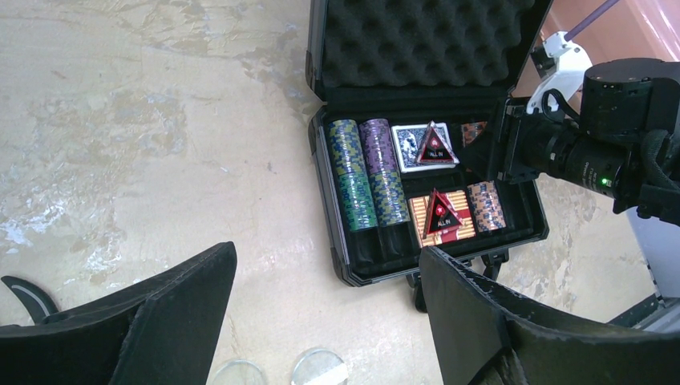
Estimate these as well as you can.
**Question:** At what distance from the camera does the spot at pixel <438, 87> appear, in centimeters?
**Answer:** 48.1 centimeters.

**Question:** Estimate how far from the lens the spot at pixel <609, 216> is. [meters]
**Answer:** 0.629 meters.

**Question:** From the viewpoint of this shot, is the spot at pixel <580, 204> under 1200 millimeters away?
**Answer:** Yes.

